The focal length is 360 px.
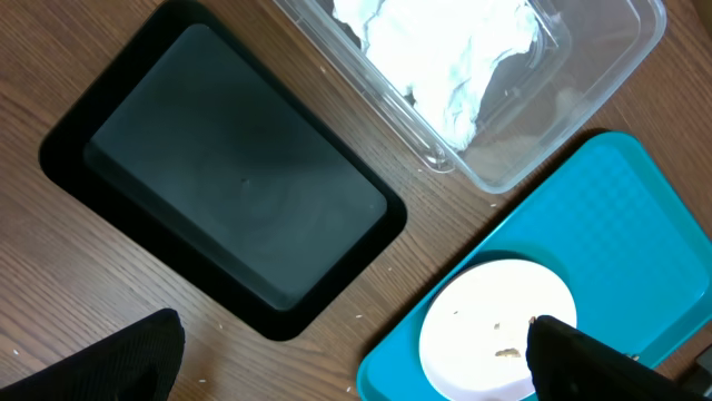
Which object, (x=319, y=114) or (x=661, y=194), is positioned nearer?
(x=319, y=114)

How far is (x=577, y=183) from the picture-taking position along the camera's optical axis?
396mm

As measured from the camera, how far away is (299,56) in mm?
327

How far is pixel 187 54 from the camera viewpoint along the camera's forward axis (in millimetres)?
313

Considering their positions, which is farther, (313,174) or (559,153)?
(559,153)

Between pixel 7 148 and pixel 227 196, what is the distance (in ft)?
0.614

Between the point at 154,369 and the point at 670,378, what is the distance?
64.9 cm

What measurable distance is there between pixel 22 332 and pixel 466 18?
0.521 metres

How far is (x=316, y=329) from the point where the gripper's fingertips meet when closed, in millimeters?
320

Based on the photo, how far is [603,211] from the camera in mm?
410

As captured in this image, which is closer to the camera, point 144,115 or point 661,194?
point 144,115

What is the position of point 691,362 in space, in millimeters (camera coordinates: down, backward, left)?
(217, -484, -449)

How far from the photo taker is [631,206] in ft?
1.357

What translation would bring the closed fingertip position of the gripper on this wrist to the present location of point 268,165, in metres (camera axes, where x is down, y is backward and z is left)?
(-0.069, -0.251, 0.085)

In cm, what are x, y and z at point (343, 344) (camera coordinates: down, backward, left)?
(16.0, -40.3, 1.7)

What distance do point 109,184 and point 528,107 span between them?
41.6cm

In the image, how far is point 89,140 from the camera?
12.56 inches

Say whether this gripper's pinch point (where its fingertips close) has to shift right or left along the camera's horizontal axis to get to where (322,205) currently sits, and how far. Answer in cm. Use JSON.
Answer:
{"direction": "left", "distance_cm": 3.6}

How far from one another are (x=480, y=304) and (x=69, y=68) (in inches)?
18.00

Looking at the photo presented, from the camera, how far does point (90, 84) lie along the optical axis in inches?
12.12

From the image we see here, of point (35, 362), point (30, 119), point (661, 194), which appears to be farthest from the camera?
point (661, 194)

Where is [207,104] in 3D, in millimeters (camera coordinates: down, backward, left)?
(-88, -326, 137)

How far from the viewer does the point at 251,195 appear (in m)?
0.351

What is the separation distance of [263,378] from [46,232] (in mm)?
257

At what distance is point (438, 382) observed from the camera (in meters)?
0.417

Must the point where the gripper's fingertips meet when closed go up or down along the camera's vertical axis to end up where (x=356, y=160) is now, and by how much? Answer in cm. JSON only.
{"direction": "up", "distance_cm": 7.4}

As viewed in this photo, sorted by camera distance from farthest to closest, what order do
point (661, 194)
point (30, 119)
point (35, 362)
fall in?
point (661, 194), point (35, 362), point (30, 119)
